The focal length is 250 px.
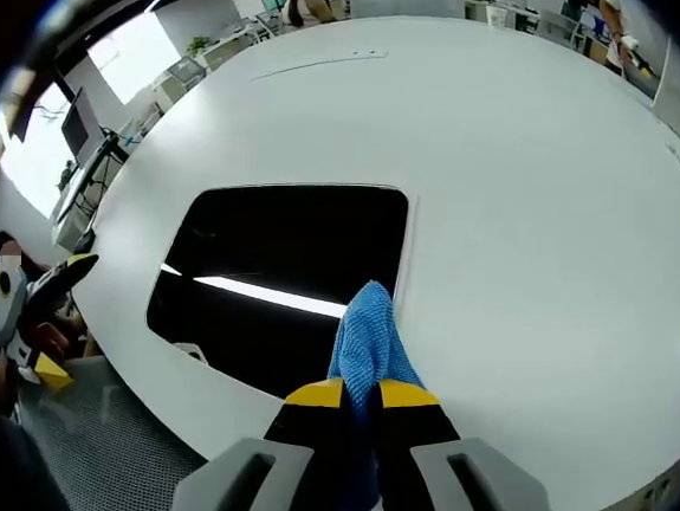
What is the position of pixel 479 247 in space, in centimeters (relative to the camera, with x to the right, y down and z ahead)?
(9.2, -0.6, 14.7)

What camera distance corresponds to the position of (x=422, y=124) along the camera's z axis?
21.8 centimetres

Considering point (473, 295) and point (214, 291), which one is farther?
point (214, 291)

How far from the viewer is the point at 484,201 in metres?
0.161

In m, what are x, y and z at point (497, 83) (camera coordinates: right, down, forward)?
(0.230, -0.261, 0.248)

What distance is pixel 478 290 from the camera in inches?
5.31

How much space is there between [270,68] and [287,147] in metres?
0.416

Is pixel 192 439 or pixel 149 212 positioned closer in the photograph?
pixel 192 439

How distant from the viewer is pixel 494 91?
23.6 cm

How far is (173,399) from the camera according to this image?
0.148 meters

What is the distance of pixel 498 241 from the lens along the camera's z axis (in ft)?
0.477

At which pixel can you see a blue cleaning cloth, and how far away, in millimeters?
(369,343), 103 millimeters

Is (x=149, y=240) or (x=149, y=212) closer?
(x=149, y=240)

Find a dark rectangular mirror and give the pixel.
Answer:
(285, 289)

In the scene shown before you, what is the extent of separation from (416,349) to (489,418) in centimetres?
6.4

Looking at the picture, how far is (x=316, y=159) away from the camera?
22.3 cm

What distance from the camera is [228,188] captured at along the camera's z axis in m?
0.234

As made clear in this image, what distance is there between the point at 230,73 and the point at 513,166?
0.806 meters

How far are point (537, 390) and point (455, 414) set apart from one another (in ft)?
0.184
